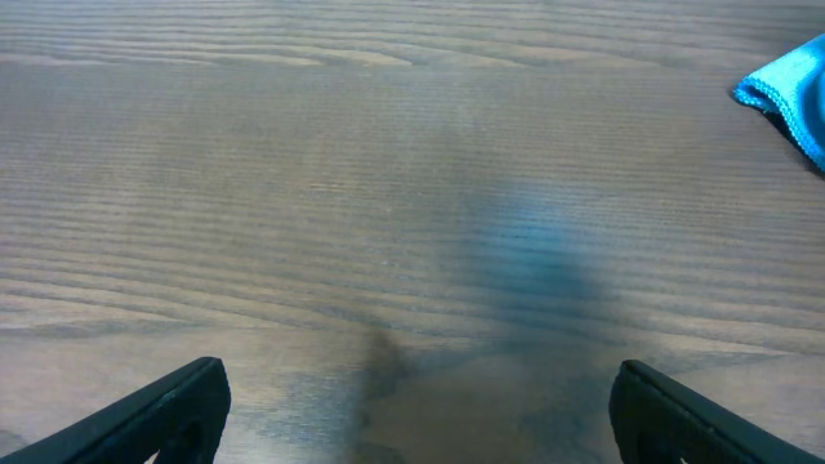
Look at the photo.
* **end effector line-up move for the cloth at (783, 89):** 7.8 inches right, 1.7 inches up
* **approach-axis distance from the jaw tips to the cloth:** 6.5 inches
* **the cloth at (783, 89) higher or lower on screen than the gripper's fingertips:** higher
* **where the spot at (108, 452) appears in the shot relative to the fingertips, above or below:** below
